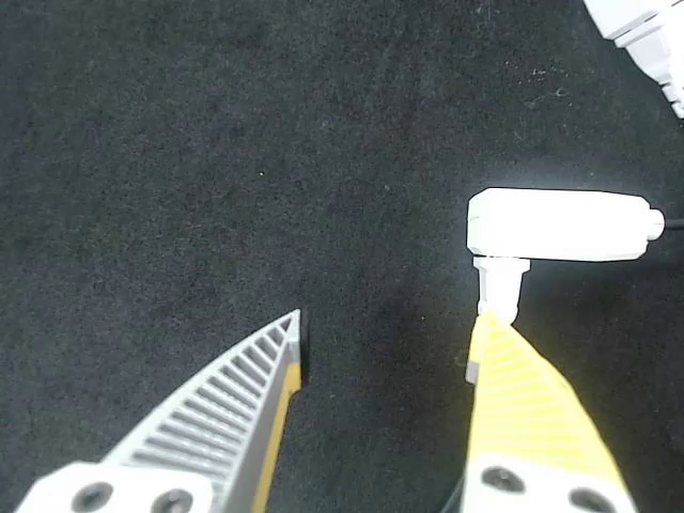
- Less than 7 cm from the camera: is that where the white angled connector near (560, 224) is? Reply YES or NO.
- NO
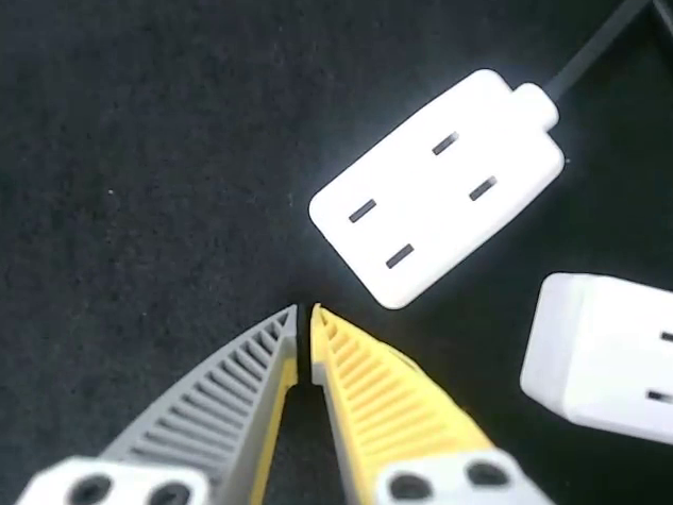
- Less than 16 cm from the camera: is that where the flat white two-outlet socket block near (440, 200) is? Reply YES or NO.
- YES
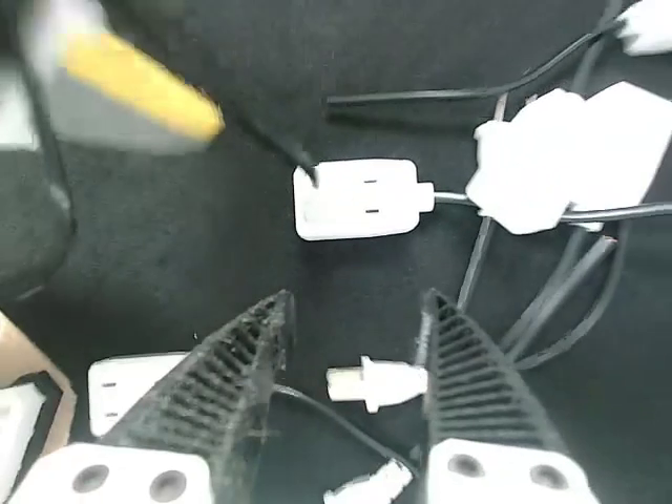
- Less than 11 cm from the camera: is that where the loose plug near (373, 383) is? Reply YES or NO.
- NO
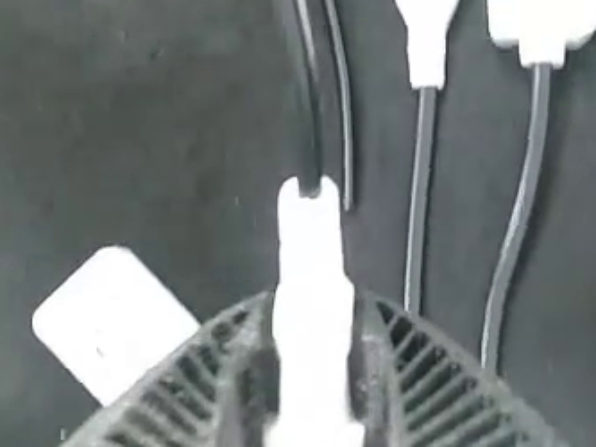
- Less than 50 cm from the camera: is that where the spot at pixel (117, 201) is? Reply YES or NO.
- YES
